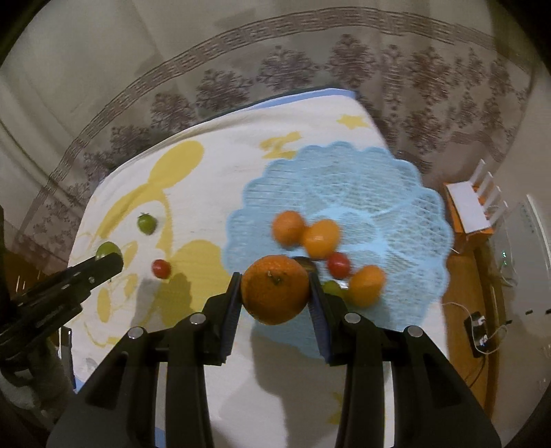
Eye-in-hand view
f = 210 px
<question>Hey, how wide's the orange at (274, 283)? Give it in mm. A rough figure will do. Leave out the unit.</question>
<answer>36</answer>
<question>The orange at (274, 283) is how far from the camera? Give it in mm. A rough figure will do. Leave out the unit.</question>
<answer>101</answer>
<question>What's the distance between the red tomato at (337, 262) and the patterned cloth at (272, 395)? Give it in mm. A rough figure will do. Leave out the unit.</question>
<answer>158</answer>
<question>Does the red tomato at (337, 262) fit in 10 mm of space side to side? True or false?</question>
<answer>False</answer>
